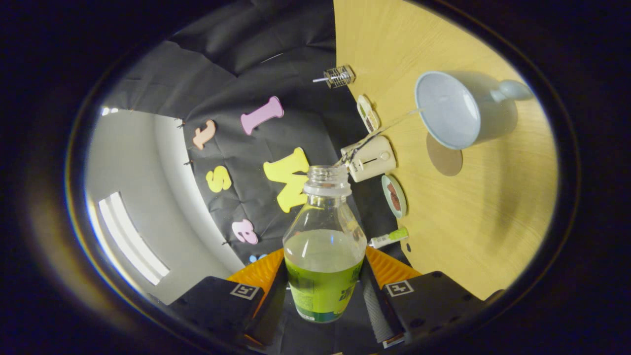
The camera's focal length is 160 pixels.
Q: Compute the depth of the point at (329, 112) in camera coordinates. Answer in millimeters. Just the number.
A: 720
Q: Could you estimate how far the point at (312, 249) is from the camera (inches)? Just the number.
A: 3.5
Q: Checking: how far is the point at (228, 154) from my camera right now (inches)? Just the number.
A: 34.2
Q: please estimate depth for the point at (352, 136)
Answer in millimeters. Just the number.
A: 739
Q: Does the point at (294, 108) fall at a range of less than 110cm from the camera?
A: yep
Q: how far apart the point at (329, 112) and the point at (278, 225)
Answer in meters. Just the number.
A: 0.835
